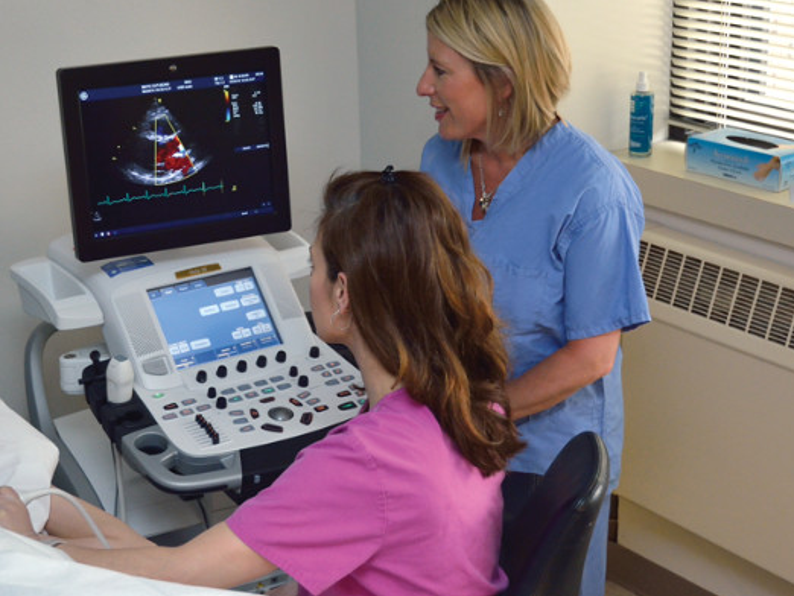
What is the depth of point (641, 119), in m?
2.63
